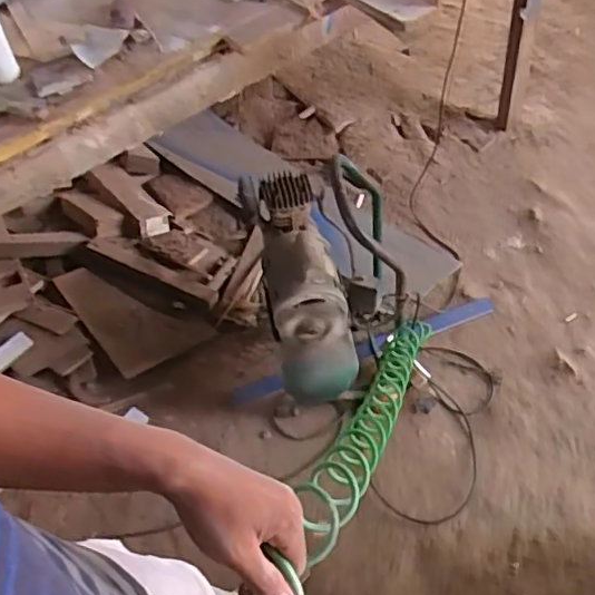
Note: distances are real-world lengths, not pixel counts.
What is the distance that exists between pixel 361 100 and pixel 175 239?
0.797 meters

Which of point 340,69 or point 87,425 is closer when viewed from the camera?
point 87,425

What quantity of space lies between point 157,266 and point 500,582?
48.09 inches

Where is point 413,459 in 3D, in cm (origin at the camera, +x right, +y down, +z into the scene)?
(29.6, 41.2, 156.6)

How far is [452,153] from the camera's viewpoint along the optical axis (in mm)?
2131

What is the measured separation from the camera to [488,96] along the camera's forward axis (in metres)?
2.316

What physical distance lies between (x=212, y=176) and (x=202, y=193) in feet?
0.226

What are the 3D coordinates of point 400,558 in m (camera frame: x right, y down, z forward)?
(0.238, 0.607, 1.405)

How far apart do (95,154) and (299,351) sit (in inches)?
22.15

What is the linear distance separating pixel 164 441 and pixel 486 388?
132.4 cm

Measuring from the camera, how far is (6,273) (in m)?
1.835

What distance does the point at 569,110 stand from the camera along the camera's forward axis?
2218 mm

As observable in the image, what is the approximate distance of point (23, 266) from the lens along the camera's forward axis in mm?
1874

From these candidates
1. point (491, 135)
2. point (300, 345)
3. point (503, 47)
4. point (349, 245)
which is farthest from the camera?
point (503, 47)

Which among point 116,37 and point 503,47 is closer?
point 116,37

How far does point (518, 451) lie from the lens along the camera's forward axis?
1.549 m

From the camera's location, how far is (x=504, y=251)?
1.953 meters

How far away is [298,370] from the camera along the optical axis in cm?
153.2

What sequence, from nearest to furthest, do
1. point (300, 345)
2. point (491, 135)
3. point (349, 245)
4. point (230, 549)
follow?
point (230, 549)
point (300, 345)
point (349, 245)
point (491, 135)

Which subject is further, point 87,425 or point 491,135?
point 491,135

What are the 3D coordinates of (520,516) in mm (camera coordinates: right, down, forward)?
(532, 520, 1424)

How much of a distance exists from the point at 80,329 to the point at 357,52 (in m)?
1.302

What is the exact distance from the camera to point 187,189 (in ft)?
7.094
